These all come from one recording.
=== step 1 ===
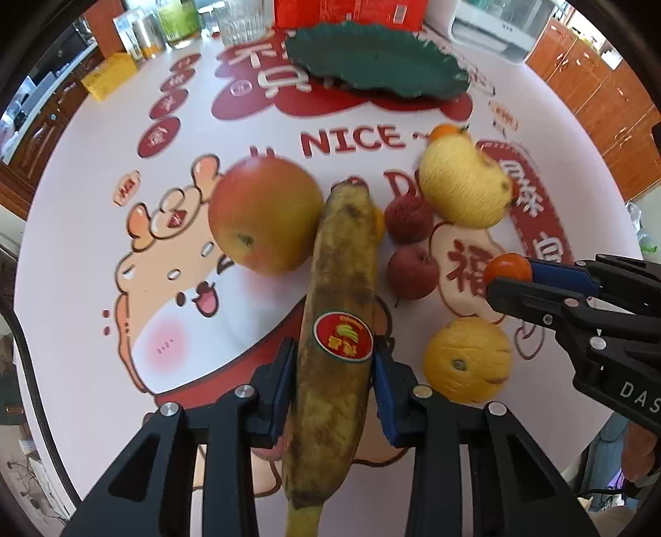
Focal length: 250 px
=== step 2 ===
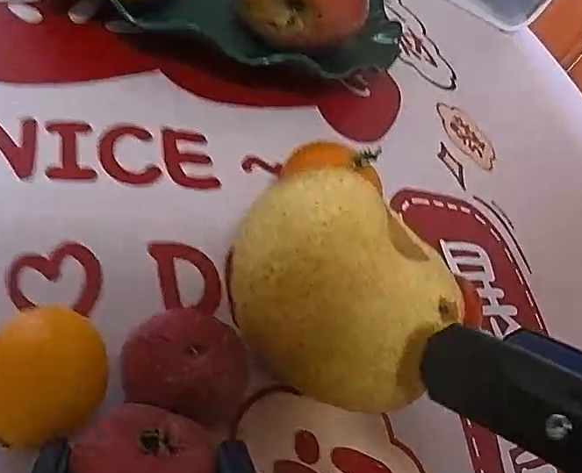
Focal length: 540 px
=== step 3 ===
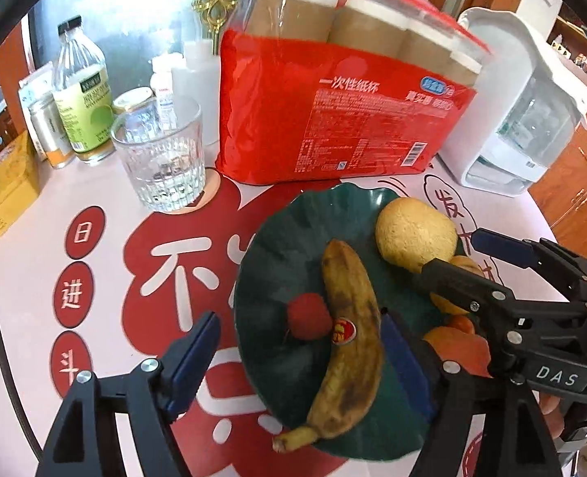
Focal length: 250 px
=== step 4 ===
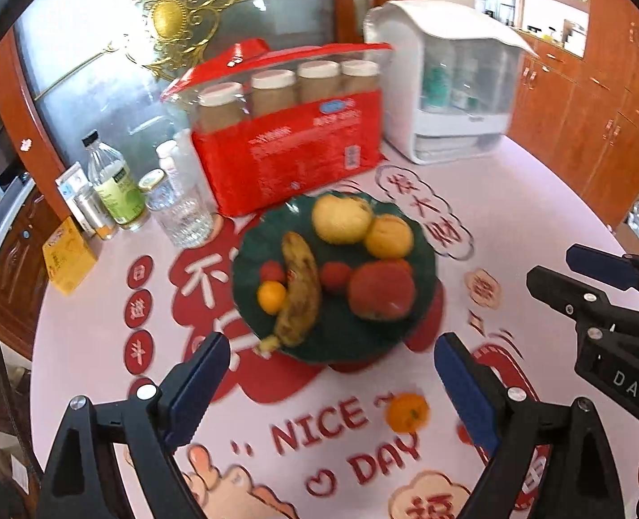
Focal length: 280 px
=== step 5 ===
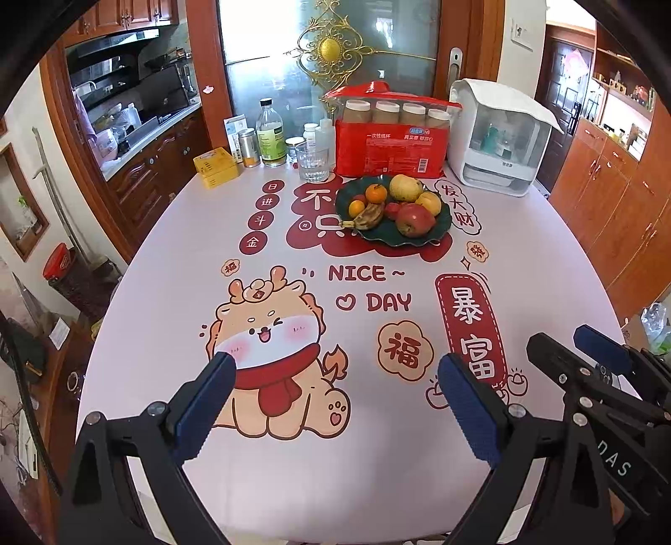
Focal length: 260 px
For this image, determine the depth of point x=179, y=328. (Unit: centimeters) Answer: The distance between the camera and point x=179, y=328 comes out to 35.9 cm.
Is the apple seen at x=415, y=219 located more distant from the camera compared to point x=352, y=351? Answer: yes
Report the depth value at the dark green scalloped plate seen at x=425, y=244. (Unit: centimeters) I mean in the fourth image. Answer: The distance between the lens and the dark green scalloped plate seen at x=425, y=244 is 31.7 cm.
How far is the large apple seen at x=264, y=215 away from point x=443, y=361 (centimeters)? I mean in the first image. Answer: The large apple seen at x=264, y=215 and point x=443, y=361 sit about 11.5 cm from each other.
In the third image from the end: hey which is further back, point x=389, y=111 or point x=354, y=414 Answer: Of point x=389, y=111 and point x=354, y=414, the one sitting further away is point x=389, y=111.
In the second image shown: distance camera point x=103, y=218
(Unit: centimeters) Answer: Relative to the camera, point x=103, y=218 sits at a depth of 17.1 cm.
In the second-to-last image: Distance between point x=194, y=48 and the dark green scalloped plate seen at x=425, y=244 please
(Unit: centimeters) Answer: Going straight from point x=194, y=48 to the dark green scalloped plate seen at x=425, y=244 covers 48.7 cm.
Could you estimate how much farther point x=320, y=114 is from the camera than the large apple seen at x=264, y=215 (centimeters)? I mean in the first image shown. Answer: The front-to-back separation from the large apple seen at x=264, y=215 back to point x=320, y=114 is 8.8 cm.
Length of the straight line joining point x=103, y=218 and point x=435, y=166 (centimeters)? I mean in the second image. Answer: distance from point x=103, y=218 to point x=435, y=166 is roughly 19.6 cm
